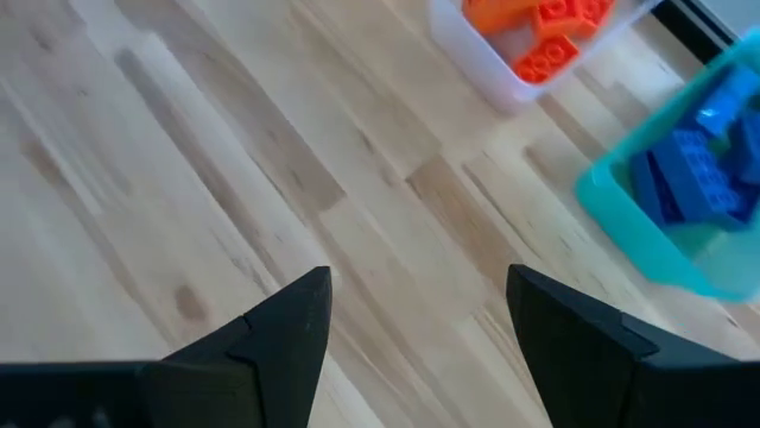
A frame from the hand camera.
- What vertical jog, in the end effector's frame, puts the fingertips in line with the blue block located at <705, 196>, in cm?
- down by 2.7 cm
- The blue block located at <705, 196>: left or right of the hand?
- right
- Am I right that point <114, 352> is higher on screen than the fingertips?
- no
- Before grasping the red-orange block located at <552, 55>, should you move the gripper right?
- yes
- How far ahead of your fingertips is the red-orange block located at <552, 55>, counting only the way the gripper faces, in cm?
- approx. 24.4 cm
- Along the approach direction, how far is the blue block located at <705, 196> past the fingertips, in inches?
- approx. 6.3 in
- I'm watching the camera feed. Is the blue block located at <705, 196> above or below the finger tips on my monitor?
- above
